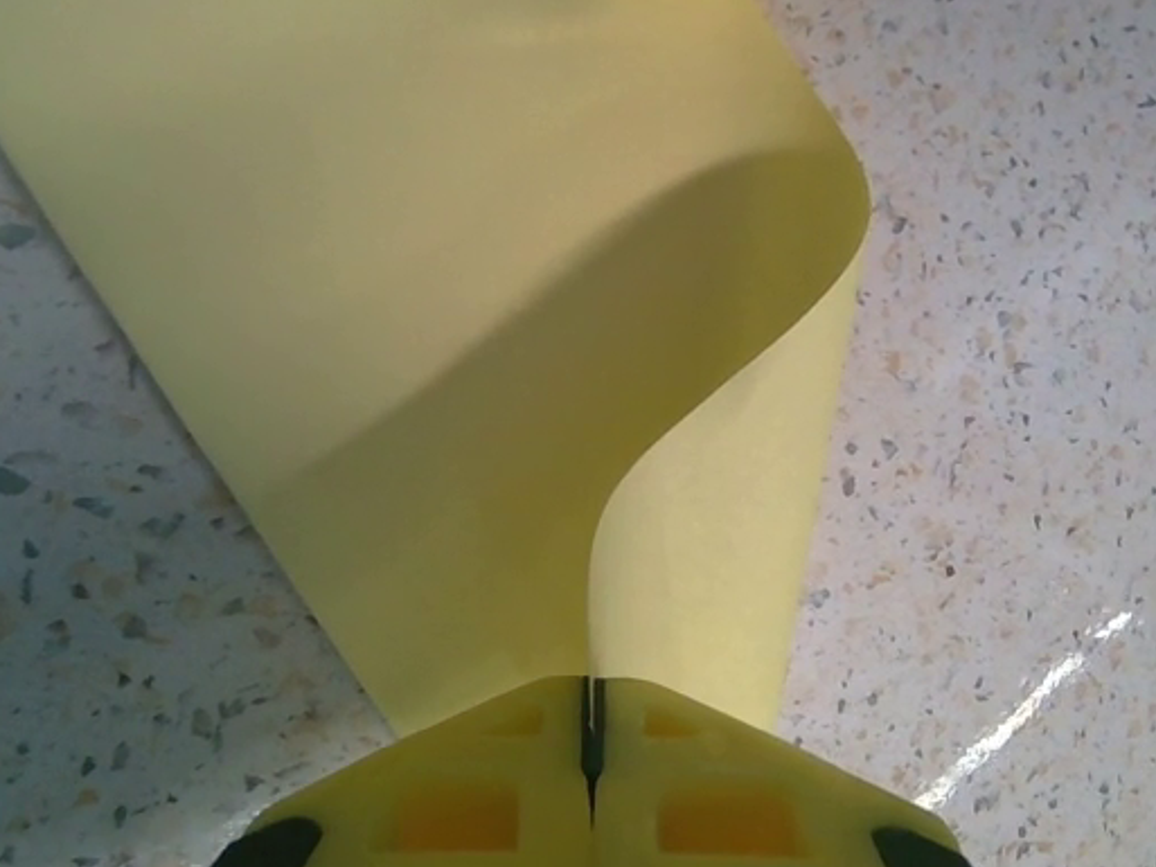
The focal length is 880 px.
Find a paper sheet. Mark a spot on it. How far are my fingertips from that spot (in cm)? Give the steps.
Where the fingertips would meet: pixel (595, 726), depth ≈ 9.3 cm
Paper sheet: pixel (472, 248), depth ≈ 11.5 cm
Forward = object depth - fingertip depth = 11.5 - 9.3 = 2.2 cm
Right of the fingertips ≈ -1.6 cm
Down from the fingertips ≈ -5.5 cm
Total distance = sqrt(forward^2 + right^2 + down^2) = sqrt(2.2^2 + (-1.6)^2 + (-5.5)^2) = 6.1 cm
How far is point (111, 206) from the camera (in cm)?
9.7
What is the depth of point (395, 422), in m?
0.112
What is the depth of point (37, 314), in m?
0.095
